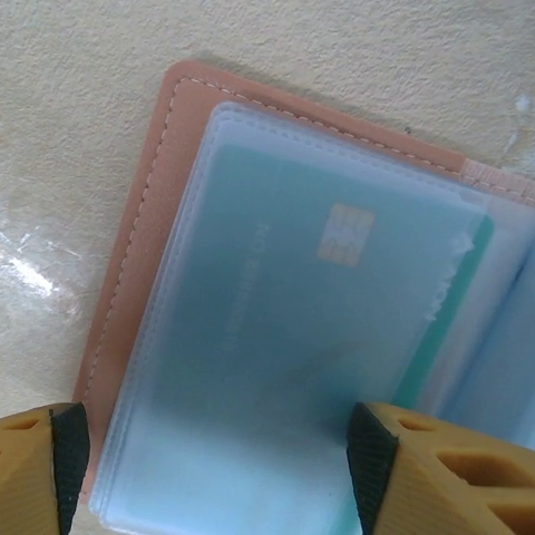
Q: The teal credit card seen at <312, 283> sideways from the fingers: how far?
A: Right by 1.9 cm.
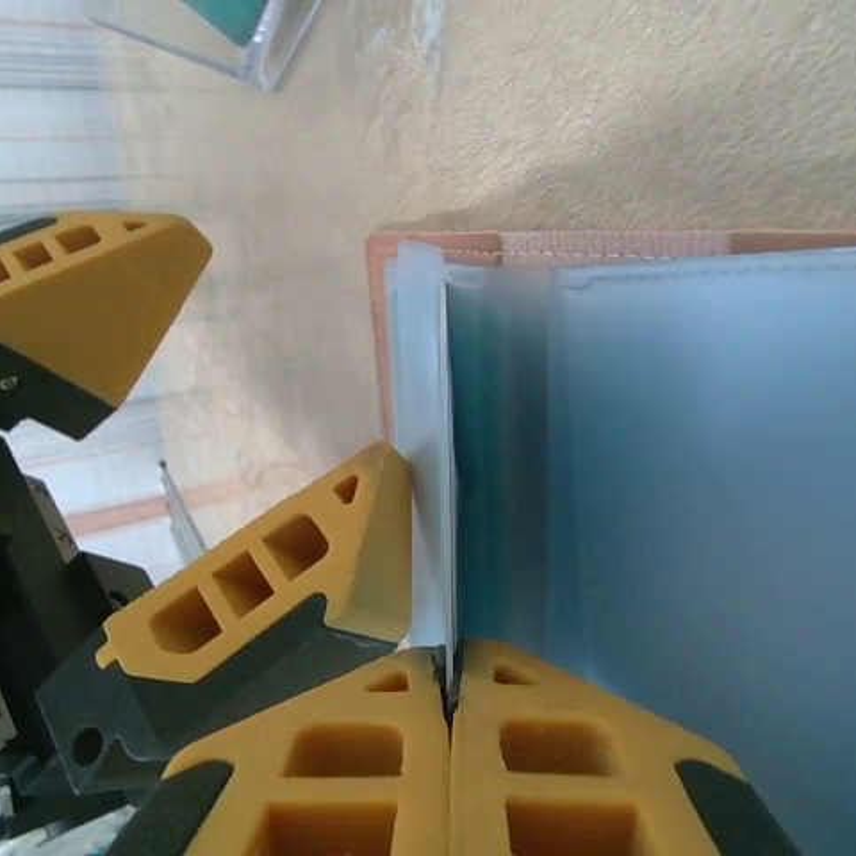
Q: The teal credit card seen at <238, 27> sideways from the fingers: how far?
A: Left by 5.8 cm.
